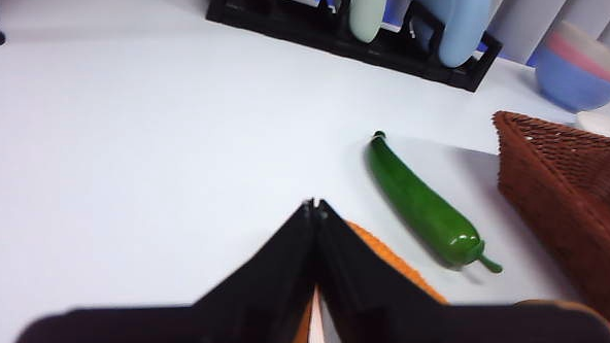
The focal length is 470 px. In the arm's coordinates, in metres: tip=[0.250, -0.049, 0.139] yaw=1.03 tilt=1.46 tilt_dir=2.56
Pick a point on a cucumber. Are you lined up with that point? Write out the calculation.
Cucumber: at (422, 203)
Going straight down, the gripper lands: below the image
Gap right in the image ≈ 0.120 m
Gap up in the image ≈ 0.173 m
Image right, in the arm's axes = (cos(yaw), sin(yaw)) = (cos(1.03), sin(1.03)) = (0.515, 0.857)
Image up, in the arm's axes = (-sin(yaw), cos(yaw)) = (-0.857, 0.515)
Move = gap right × image right + gap up × image up = 0.120 × (0.515, 0.857) + 0.173 × (-0.857, 0.515) = (-0.086, 0.192) m
New position = tip + move = (0.250, -0.049) + (-0.086, 0.192) = (0.164, 0.143) m
Length of the move = √((-0.086)² + 0.192²) = 0.210 m
Lined up (within 0.02 m)? 0.210 ≥ 0.02, so no
